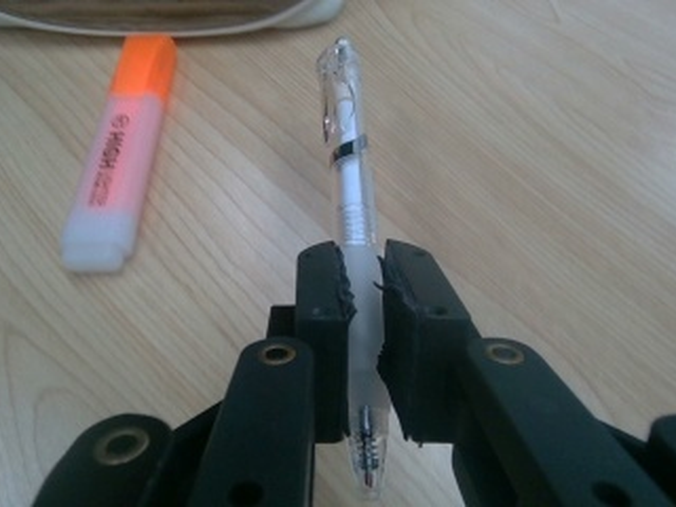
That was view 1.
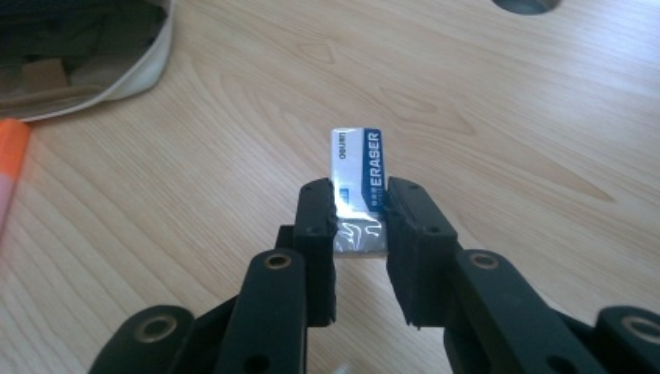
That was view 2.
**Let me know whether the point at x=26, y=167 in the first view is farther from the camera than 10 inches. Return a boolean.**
false

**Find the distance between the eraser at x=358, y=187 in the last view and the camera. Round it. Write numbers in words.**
four inches

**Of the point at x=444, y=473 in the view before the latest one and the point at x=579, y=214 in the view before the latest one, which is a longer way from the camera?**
the point at x=579, y=214 in the view before the latest one

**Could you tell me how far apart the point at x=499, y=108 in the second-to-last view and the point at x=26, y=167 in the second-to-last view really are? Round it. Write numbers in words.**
eight inches

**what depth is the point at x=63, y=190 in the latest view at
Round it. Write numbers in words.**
seven inches

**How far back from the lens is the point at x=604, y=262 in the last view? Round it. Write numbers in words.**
six inches

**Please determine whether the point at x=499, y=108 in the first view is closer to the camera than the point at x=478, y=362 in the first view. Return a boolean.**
false

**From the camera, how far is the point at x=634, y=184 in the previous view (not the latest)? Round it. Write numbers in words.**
seven inches

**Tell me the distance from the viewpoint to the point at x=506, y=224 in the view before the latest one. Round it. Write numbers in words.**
seven inches

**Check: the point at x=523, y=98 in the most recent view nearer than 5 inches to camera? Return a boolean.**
false

